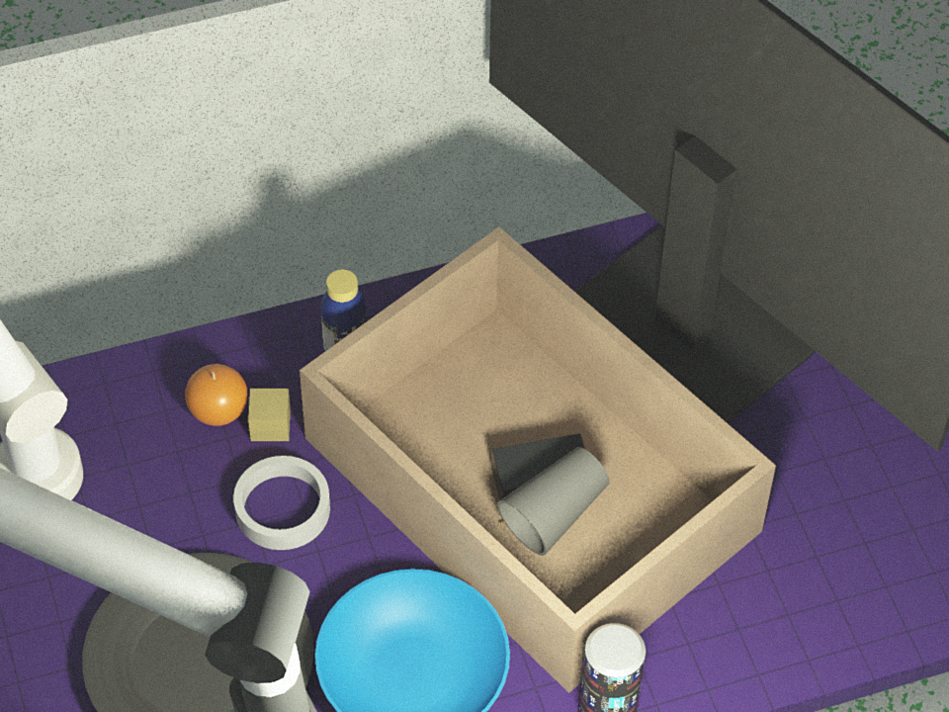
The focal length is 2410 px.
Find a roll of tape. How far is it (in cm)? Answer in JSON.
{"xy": [281, 470], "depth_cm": 236.5}
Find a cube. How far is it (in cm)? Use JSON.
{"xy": [269, 414], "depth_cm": 237.1}
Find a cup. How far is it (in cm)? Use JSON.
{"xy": [554, 499], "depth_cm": 226.3}
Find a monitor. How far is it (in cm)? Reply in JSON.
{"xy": [748, 195], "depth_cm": 225.3}
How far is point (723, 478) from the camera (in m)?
2.315
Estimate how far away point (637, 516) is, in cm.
234.8
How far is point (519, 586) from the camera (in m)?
2.184
